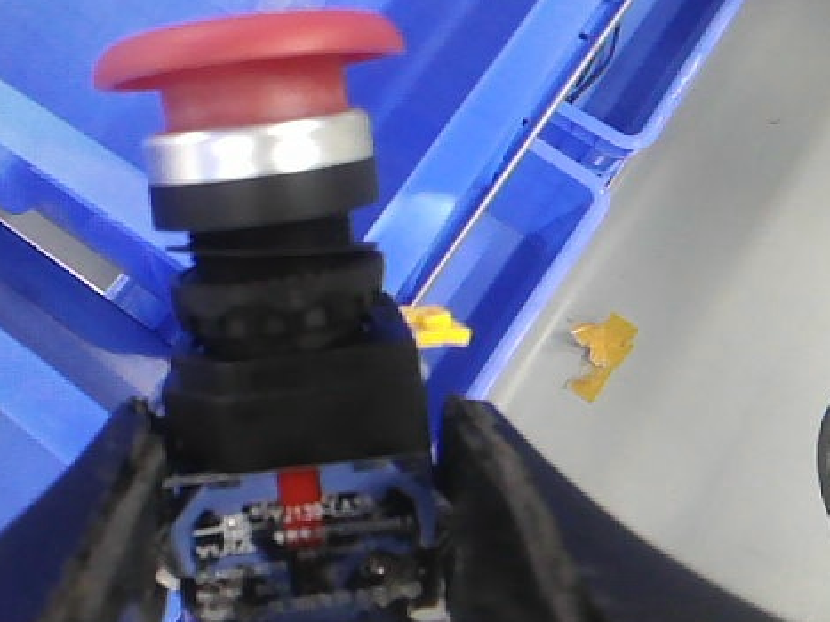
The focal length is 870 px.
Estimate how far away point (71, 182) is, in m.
0.224
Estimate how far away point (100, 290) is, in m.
0.371
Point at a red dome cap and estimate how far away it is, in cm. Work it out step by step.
Position in the image: (271, 66)
Opposite edges: (97, 86), (388, 54)
Size in pixels = √((388 − 97)² + (86 − 54)²) = 293 px
Physical size ≈ 3.8 cm
Depth = focal length × physical size / size in pixels = 870 × 3.8 / 293 = 11.3 cm
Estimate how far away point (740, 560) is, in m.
1.123
